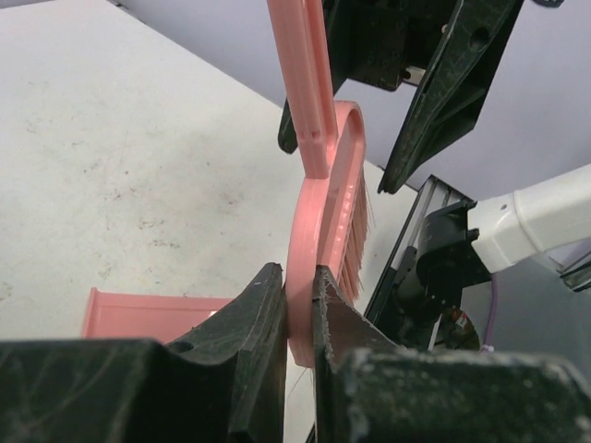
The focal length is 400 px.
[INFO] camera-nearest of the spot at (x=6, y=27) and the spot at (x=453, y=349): The spot at (x=453, y=349).
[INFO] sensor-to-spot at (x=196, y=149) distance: 570 millimeters.
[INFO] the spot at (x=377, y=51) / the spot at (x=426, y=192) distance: 490 millimeters.
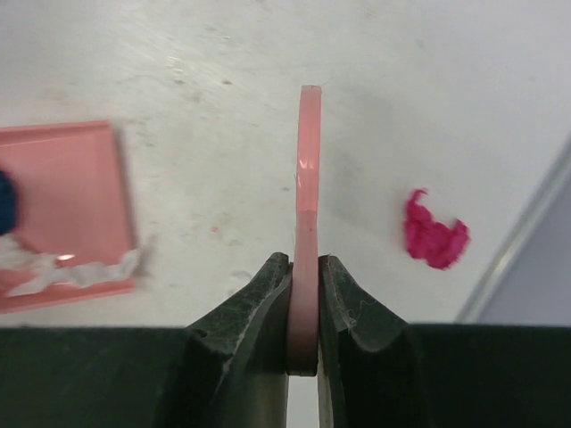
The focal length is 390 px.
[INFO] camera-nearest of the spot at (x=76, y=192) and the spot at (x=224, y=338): The spot at (x=224, y=338).
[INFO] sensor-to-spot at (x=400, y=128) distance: 356 millimeters.
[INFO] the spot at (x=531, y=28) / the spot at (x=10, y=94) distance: 466 millimeters.
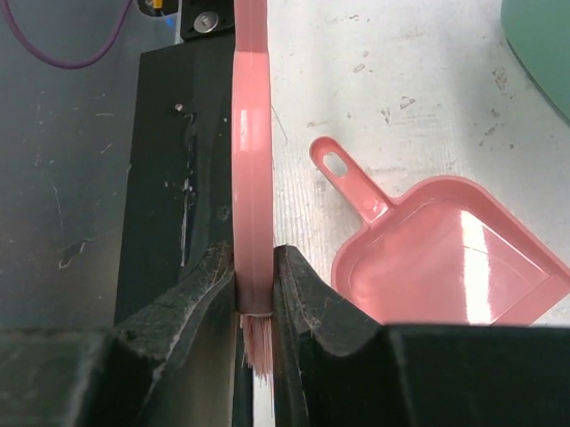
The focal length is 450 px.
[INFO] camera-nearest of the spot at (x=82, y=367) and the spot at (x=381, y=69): The spot at (x=82, y=367).
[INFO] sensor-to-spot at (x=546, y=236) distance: 343 millimeters.
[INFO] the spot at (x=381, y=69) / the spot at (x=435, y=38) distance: 56 millimeters.
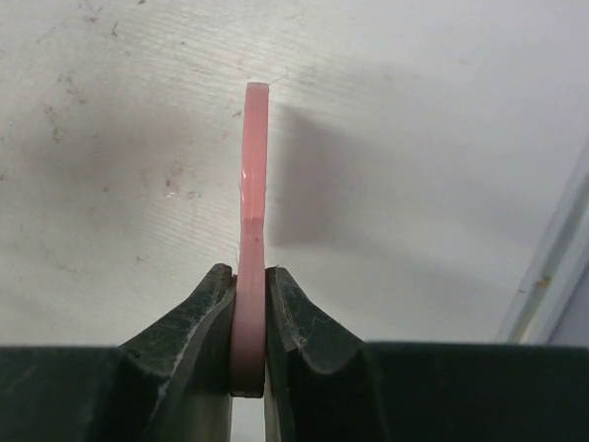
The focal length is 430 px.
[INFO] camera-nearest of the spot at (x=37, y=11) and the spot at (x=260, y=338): The spot at (x=260, y=338).
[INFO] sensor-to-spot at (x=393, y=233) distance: 305 millimeters.
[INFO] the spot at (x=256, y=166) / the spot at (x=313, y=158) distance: 150 millimeters.
